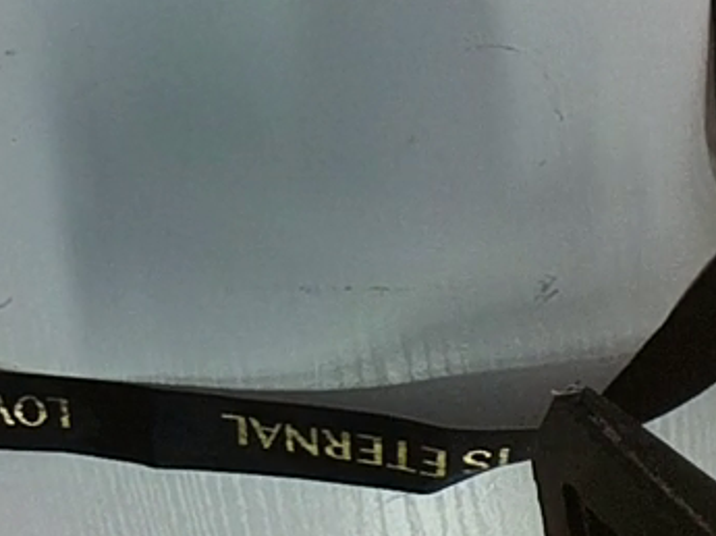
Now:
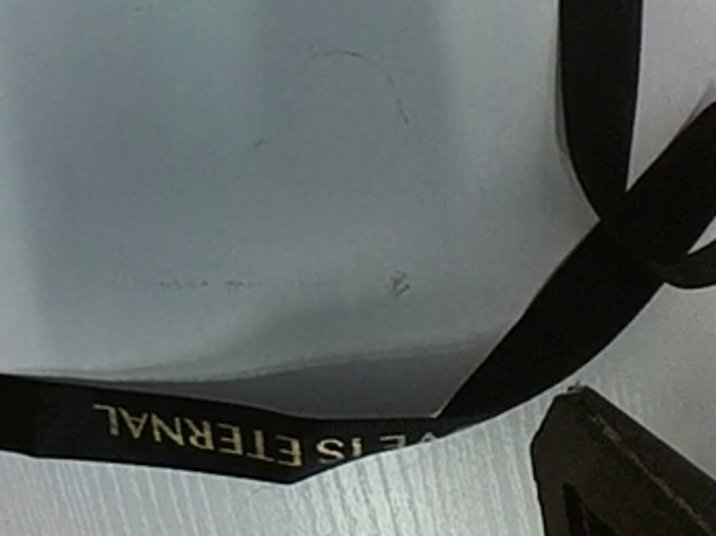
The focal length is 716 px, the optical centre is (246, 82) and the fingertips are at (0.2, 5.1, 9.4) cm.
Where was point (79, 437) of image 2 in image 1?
[204, 447]
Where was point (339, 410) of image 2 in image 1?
[489, 420]
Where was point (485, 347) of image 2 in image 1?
[628, 353]
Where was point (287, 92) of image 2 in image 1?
[440, 87]
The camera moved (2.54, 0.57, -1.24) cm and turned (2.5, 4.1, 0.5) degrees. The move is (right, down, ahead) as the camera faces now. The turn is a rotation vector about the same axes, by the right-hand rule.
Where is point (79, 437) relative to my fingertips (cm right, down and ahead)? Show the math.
Same point in image 1: (204, 447)
Lens distortion: too large to triangulate
Depth ≈ 18.7 cm
Right of the camera ≈ -4.8 cm
Down from the camera ≈ 10.3 cm
Offset = (right, down, depth) − fingertips = (-4.8, 10.3, 18.7) − (0.2, 5.1, 9.4) = (-5.0, 5.2, 9.3) cm
Is that point where the fingertips would close? no
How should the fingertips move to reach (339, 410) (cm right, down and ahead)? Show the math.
Same point in image 1: (489, 420)
Lens distortion: too large to triangulate
Depth ≈ 18.0 cm
Right of the camera ≈ 2.5 cm
Down from the camera ≈ 8.9 cm
Offset = (right, down, depth) − fingertips = (2.5, 8.9, 18.0) − (0.2, 5.1, 9.4) = (2.3, 3.8, 8.6) cm
Is that point where the fingertips would close? no
